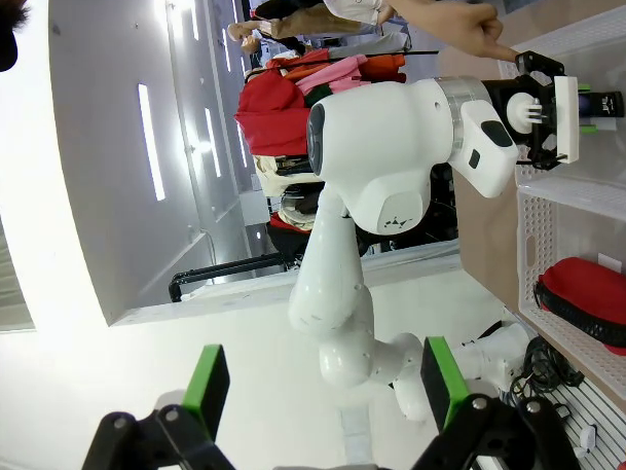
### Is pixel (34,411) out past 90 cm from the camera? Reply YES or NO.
YES

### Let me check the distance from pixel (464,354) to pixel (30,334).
around 257 cm

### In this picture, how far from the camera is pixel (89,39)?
around 201 cm

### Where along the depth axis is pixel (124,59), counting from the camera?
around 254 cm

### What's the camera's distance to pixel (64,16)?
around 167 cm

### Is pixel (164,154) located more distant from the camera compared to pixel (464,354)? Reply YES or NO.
YES

